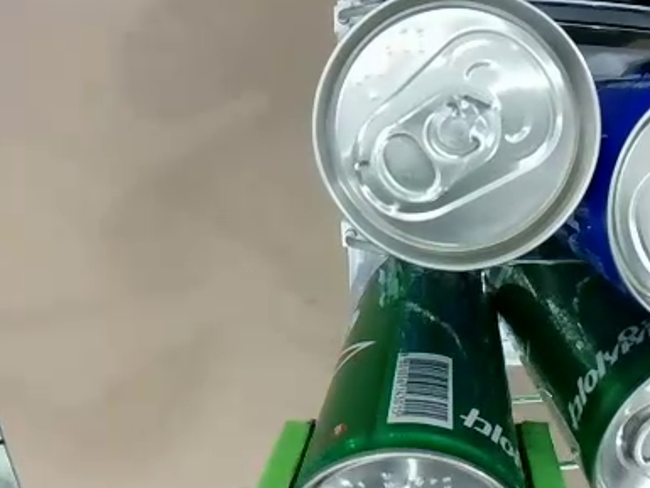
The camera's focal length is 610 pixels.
measured depth of the green can located at (412, 455) - 10 centimetres
closer to camera (the point at (272, 112) vs the point at (431, 370)) - The point at (431, 370)
lens-to-point at (547, 210) distance - 11 centimetres
lens-to-point at (181, 468) distance - 29 centimetres
camera-to-point at (520, 404) distance - 27 centimetres
the green can located at (412, 455)–the point at (272, 112) distance - 18 centimetres
the point at (139, 372) range from camera - 28 centimetres
